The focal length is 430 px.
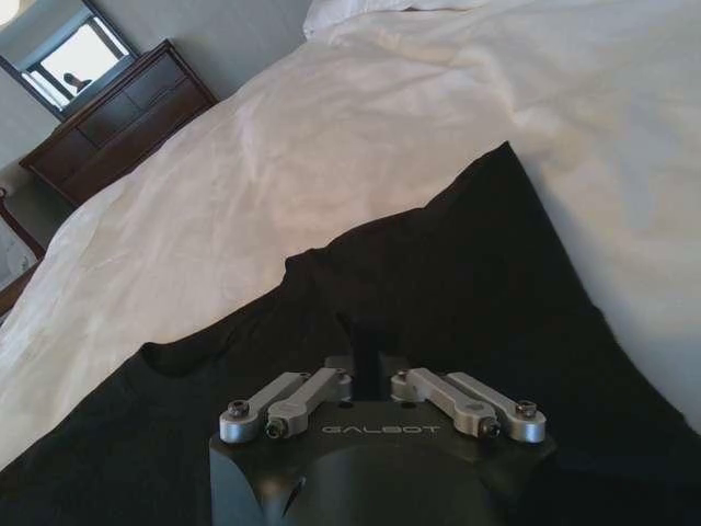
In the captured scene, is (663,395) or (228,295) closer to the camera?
(663,395)

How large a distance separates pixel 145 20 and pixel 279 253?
311.7 cm

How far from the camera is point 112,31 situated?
2715 millimetres

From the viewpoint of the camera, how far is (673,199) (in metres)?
0.201

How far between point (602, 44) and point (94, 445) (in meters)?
0.521

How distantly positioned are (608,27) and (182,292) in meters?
0.463

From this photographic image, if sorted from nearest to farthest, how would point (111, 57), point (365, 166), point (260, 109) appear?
point (365, 166) → point (260, 109) → point (111, 57)

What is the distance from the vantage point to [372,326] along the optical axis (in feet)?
0.828

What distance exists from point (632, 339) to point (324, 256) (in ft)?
0.711

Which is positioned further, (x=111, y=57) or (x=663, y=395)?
(x=111, y=57)

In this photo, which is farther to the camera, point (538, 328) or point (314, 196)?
point (314, 196)

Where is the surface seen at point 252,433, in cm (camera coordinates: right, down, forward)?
(-2.6, 4.7, 12.1)

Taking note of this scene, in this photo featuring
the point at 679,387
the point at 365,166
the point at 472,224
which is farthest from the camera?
the point at 365,166

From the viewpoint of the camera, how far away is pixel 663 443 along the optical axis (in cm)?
14.5

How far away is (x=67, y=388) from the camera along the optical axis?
44.4cm

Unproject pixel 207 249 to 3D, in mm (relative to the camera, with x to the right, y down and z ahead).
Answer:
(-160, -20, 497)

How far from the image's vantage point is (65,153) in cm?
258.8

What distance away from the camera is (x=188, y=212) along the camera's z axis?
24.92 inches

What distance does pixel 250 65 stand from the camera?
307.1 cm

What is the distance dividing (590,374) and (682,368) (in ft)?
0.110

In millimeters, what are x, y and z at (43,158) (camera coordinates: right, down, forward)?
(-1820, -656, 2564)

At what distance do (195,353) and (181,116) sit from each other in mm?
2682

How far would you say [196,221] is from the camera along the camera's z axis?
1.908 feet
